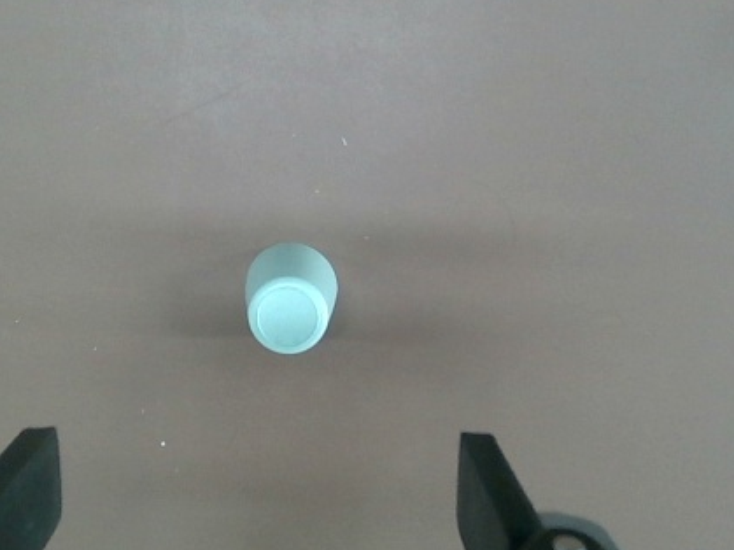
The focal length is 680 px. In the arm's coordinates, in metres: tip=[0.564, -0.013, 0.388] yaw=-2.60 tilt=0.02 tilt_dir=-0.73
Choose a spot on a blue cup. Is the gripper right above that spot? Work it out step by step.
Blue cup: at (293, 279)
Going straight down, the gripper lands at: (296, 228)
Gap right in the picture: about -0.001 m
Gap up in the picture: about -0.025 m
Picture right, in the arm's axes = (cos(yaw), sin(yaw)) = (cos(-2.60), sin(-2.60)) = (-0.857, -0.516)
Picture up, in the arm's axes = (-sin(yaw), cos(yaw)) = (0.516, -0.857)
Move = gap right * picture right + gap up * picture up = -0.001 * (-0.857, -0.516) + (-0.025) * (0.516, -0.857) = (-0.012, 0.022) m
Goal = tip + move = (0.564, -0.013) + (-0.012, 0.022) = (0.552, 0.009) m
Length of the move = sqrt((-0.012)^2 + 0.022^2) = 0.025 m
Lined up (within 0.02 m)? 0.025 >= 0.02, so no
